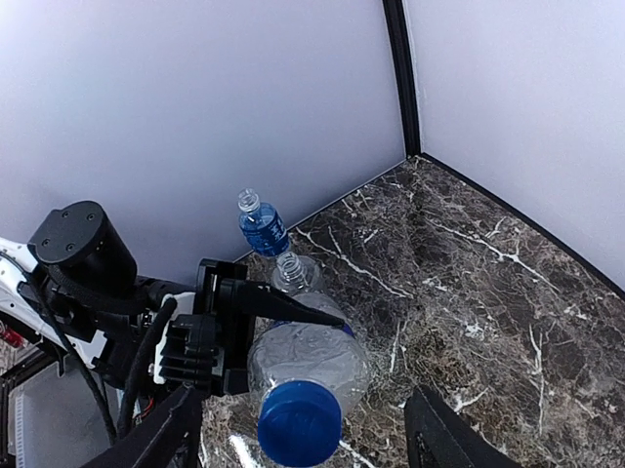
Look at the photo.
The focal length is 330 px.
- How far is the blue cap near x=300, y=418 from where the fingertips are? I need it in metres. Format: JSON
- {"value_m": 0.015}
- In which direction and by how much should the end effector translate sideways to align with the blue-labelled bottle near x=261, y=224? I need it in metres. Format: JSON Count right as positive.
- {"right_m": -0.065}
- How much more forward travel do the fingers need to be level with the blue-labelled bottle near x=261, y=224? I need it in metres. Format: JSON
- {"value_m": 0.393}
